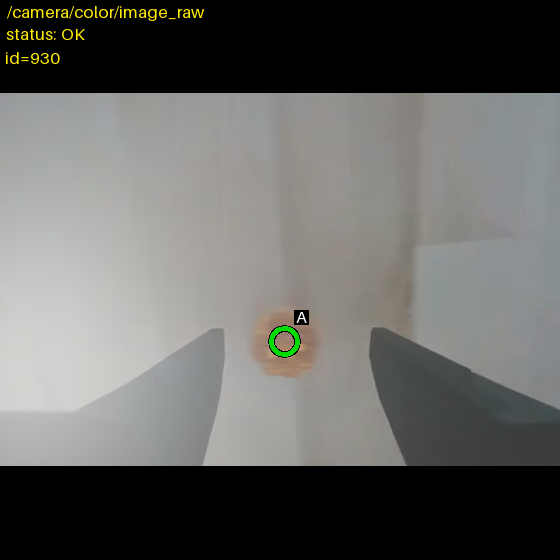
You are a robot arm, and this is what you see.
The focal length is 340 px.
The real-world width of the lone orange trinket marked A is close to 0.022 metres.
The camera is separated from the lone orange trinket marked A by 0.114 metres.
